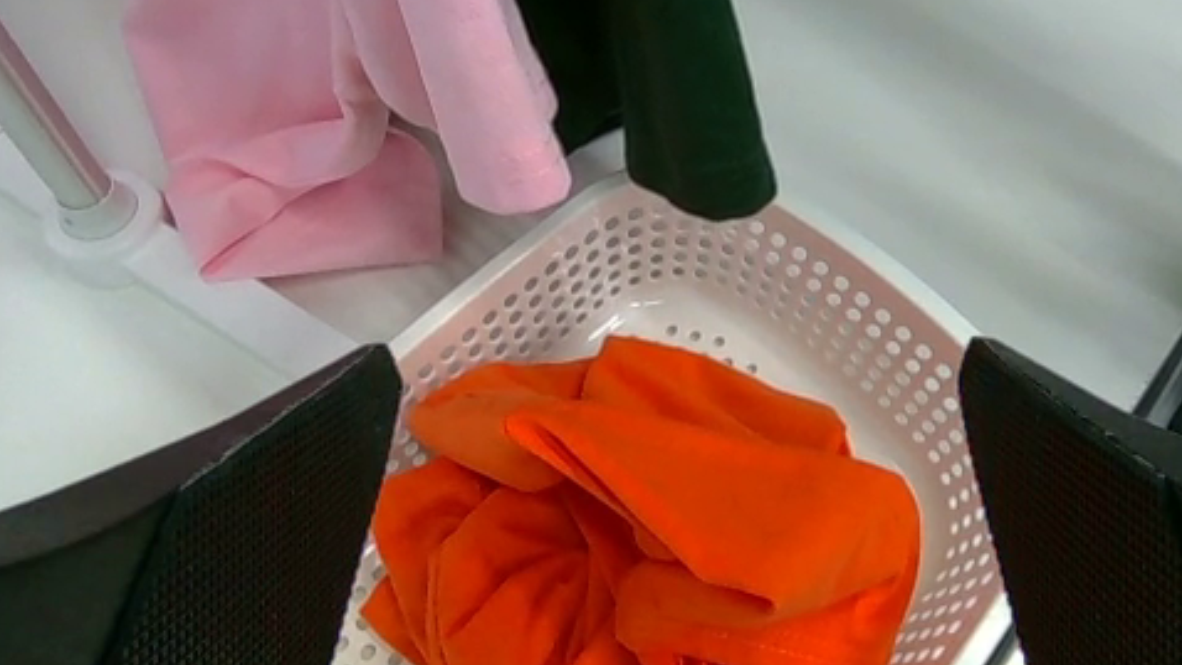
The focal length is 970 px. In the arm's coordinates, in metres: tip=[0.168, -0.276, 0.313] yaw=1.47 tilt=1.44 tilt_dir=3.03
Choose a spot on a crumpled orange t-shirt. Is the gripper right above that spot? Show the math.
Crumpled orange t-shirt: at (654, 584)
Where the gripper would land: (655, 626)
Error right in the picture ≈ 0.000 m
Error up in the picture ≈ 0.012 m
Picture right, in the arm's axes = (cos(yaw), sin(yaw)) = (cos(1.47), sin(1.47)) = (0.101, 0.995)
Picture up, in the arm's axes = (-sin(yaw), cos(yaw)) = (-0.995, 0.101)
Move = error right × picture right + error up × picture up = 0.000 × (0.101, 0.995) + 0.012 × (-0.995, 0.101) = (-0.012, 0.001) m
New position = tip + move = (0.168, -0.276) + (-0.012, 0.001) = (0.156, -0.275) m
Distance to move = √((-0.012)² + 0.001²) = 0.012 m
Lined up (within 0.02 m)? 0.012 < 0.02, so yes
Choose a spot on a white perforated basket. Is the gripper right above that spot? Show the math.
White perforated basket: at (876, 312)
Where the gripper would land: (655, 626)
Error right in the picture ≈ 0.097 m
Error up in the picture ≈ 0.135 m
Picture right, in the arm's axes = (cos(yaw), sin(yaw)) = (cos(1.47), sin(1.47)) = (0.101, 0.995)
Picture up, in the arm's axes = (-sin(yaw), cos(yaw)) = (-0.995, 0.101)
Move = error right × picture right + error up × picture up = 0.097 × (0.101, 0.995) + 0.135 × (-0.995, 0.101) = (-0.125, 0.110) m
New position = tip + move = (0.168, -0.276) + (-0.125, 0.110) = (0.043, -0.166) m
Distance to move = √((-0.125)² + 0.110²) = 0.167 m
Lined up (within 0.02 m)? 0.167 ≥ 0.02, so no
